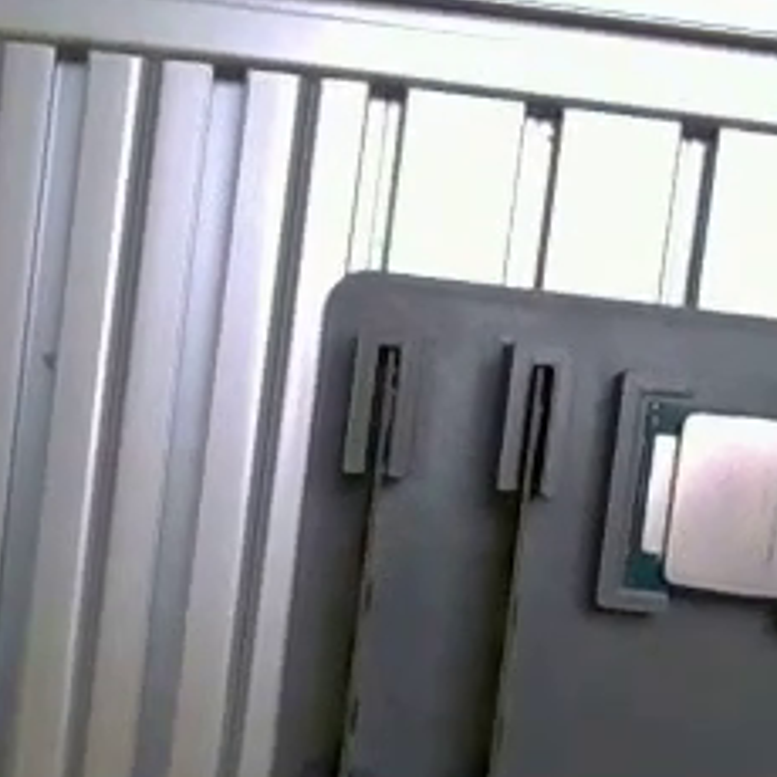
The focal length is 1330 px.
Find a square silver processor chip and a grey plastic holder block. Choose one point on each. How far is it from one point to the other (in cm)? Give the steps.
Square silver processor chip: at (755, 478), depth ≈ 31.9 cm
Grey plastic holder block: at (680, 755), depth ≈ 33.5 cm
Gap across the image ≈ 7.1 cm
Depth gap = 33.5 − 31.9 = 1.6 cm
Total distance = √(gap across the image² + depth gap²) = √(7.1² + 1.6²) = 7.3 cm
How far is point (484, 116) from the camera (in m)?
0.34
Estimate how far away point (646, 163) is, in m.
0.34
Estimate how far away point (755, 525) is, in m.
0.32
